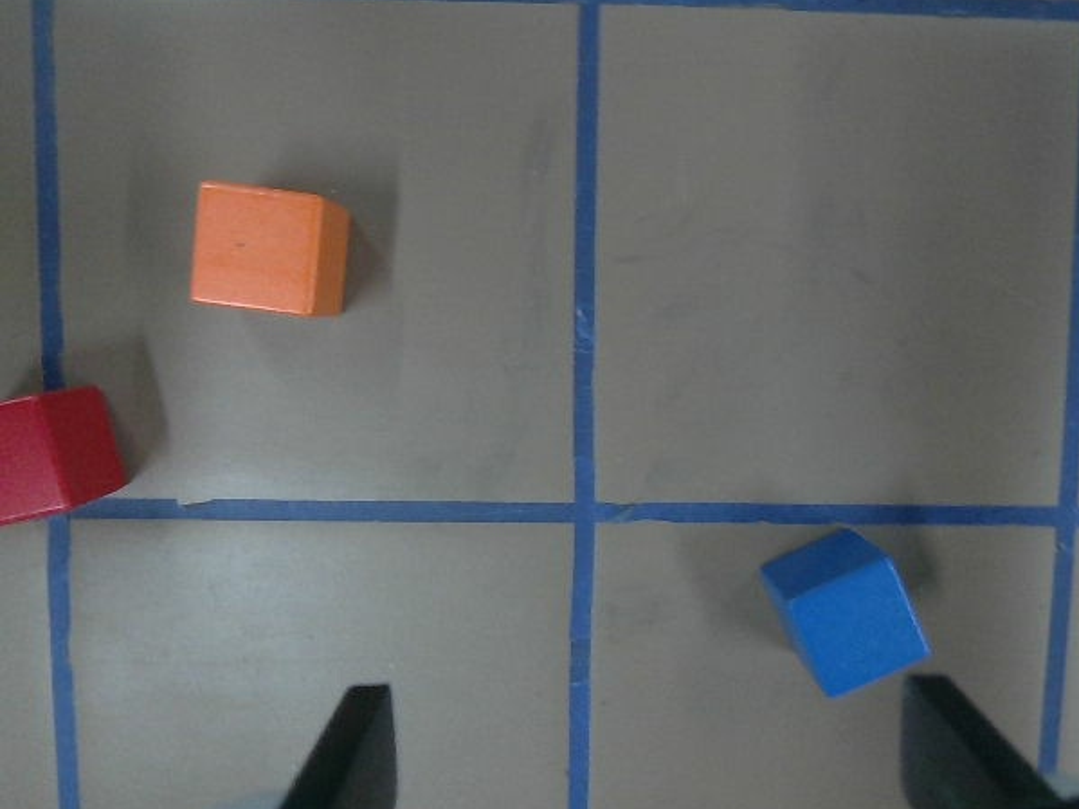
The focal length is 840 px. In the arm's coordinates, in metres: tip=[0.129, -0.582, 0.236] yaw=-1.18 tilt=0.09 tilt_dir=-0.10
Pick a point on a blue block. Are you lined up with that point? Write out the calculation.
Blue block: at (838, 593)
Where the gripper would land: (585, 503)
Gap right in the picture ≈ 0.106 m
Gap up in the picture ≈ -0.035 m
Picture right, in the arm's axes = (cos(yaw), sin(yaw)) = (cos(-1.18), sin(-1.18)) = (0.381, -0.925)
Picture up, in the arm's axes = (-sin(yaw), cos(yaw)) = (0.925, 0.381)
Move = gap right · picture right + gap up · picture up = 0.106 · (0.381, -0.925) + (-0.035) · (0.925, 0.381) = (0.008, -0.111) m
Target = tip + move = (0.129, -0.582) + (0.008, -0.111) = (0.137, -0.693) m
Distance to move = √(0.008² + (-0.111)²) = 0.111 m
Lined up (within 0.02 m)? 0.111 ≥ 0.02, so no
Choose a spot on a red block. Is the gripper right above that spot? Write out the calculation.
Red block: at (62, 463)
Where the gripper would land: (585, 503)
Gap right in the picture ≈ -0.218 m
Gap up in the picture ≈ 0.030 m
Picture right, in the arm's axes = (cos(yaw), sin(yaw)) = (cos(-1.18), sin(-1.18)) = (0.381, -0.925)
Picture up, in the arm's axes = (-sin(yaw), cos(yaw)) = (0.925, 0.381)
Move = gap right · picture right + gap up · picture up = -0.218 · (0.381, -0.925) + 0.030 · (0.925, 0.381) = (-0.055, 0.213) m
Target = tip + move = (0.129, -0.582) + (-0.055, 0.213) = (0.074, -0.369) m
Distance to move = √((-0.055)² + 0.213²) = 0.220 m
Lined up (within 0.02 m)? 0.220 ≥ 0.02, so no
